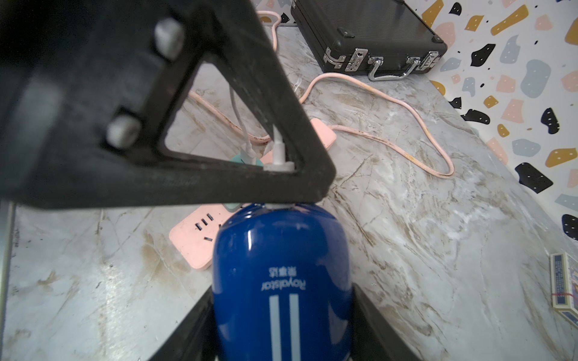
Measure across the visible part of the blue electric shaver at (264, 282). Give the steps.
Actual size ≈ 5.5 cm
Edges: (212, 282), (351, 282)
Apparent size = 351 - 212 = 139 px
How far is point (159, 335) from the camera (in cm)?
16.8
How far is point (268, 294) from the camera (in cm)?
7.0
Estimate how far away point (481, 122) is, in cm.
44.6
